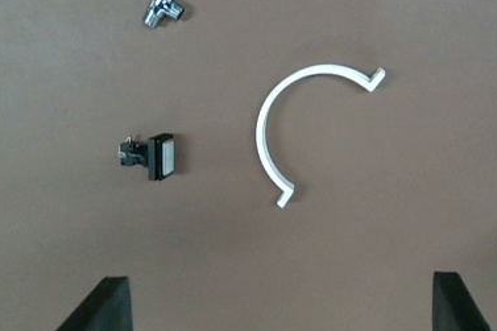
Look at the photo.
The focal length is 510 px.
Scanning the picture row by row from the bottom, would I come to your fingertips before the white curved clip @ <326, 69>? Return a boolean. True
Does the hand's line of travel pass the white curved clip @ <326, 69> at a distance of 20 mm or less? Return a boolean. False
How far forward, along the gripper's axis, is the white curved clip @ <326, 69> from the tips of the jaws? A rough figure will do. 43 cm
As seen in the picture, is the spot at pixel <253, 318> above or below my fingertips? Below
